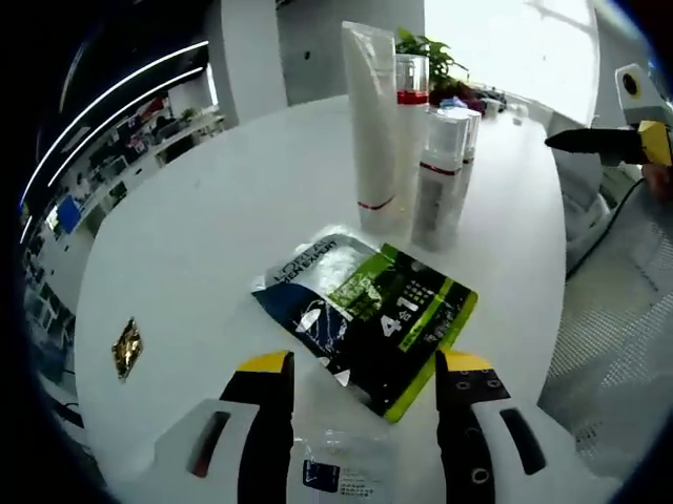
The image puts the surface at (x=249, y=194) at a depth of 295 mm.
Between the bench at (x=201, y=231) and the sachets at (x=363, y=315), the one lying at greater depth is the bench.
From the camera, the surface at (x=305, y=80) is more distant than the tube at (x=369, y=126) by 2145 mm.
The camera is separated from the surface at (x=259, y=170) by 355 mm.
